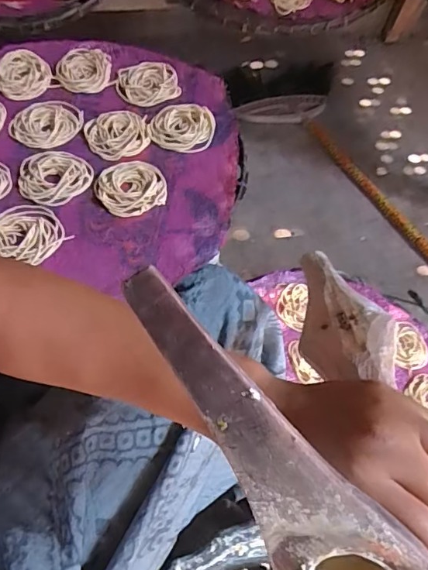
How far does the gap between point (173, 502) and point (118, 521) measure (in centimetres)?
5.2

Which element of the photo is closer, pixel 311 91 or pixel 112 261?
pixel 112 261

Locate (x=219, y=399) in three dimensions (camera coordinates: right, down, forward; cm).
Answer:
(0.1, 4.8, 19.2)

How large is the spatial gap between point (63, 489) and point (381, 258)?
78.6cm

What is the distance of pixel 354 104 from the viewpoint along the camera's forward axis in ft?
3.916

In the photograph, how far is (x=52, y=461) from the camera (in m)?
0.371

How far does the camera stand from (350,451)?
22.1 centimetres

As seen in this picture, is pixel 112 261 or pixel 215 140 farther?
pixel 215 140

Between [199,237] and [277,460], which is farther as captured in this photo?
[199,237]

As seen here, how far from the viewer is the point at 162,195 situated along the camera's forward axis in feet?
1.548

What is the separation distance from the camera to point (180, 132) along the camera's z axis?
0.518m

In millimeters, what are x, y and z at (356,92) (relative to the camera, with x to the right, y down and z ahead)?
(338, -464, 1219)

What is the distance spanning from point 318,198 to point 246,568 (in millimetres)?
707

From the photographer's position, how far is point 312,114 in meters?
1.148

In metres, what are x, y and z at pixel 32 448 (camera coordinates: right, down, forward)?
(-0.163, 0.147, 0.398)

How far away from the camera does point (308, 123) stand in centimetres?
113.5

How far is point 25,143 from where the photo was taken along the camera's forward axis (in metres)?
0.490

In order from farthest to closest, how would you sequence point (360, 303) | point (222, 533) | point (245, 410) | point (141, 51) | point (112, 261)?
point (141, 51)
point (222, 533)
point (112, 261)
point (360, 303)
point (245, 410)

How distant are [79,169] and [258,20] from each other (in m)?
0.411

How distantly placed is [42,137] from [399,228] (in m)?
0.747

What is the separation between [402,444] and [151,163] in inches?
14.63

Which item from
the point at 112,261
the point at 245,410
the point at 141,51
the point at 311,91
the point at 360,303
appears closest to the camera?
the point at 245,410

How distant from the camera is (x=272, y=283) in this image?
29.57 inches
